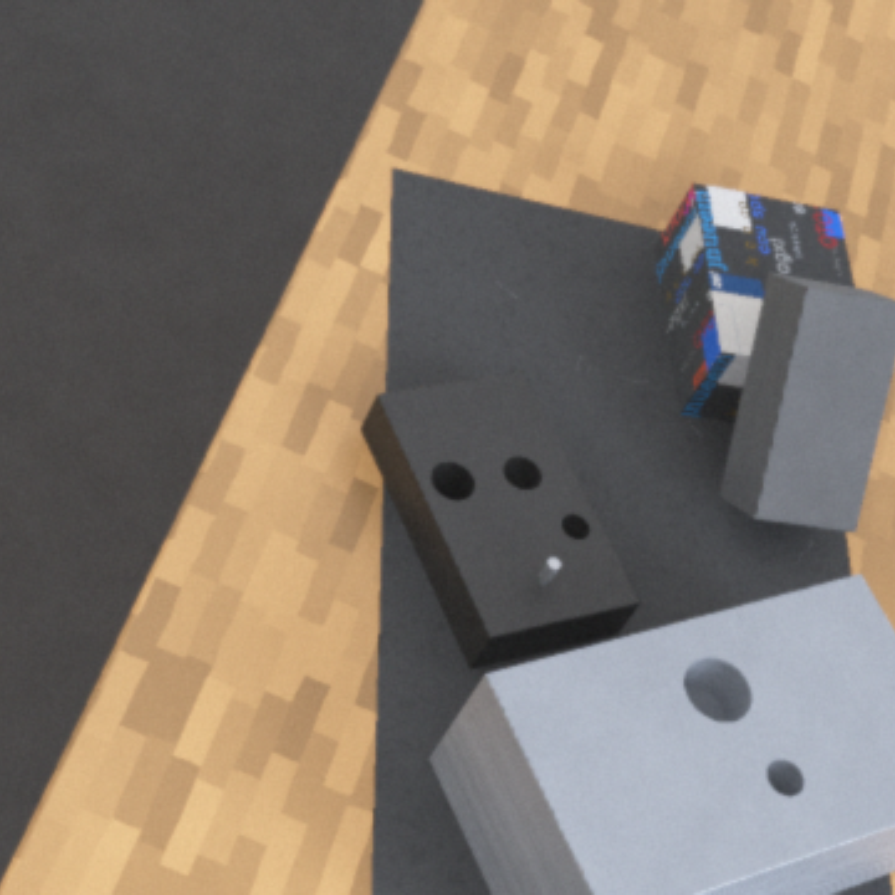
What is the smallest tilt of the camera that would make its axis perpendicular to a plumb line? 50 deg
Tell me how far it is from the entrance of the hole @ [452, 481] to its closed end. 2.2 cm
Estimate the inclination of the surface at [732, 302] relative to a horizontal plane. 0 deg
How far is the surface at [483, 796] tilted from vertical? 0 deg
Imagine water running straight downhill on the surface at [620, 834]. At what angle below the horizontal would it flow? 0 deg
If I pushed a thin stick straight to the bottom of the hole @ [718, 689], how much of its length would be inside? 2.4 cm
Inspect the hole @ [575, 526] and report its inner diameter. 1.4 cm
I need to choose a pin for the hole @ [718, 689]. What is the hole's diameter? 3.0 cm
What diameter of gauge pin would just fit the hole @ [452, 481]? 2.0 cm
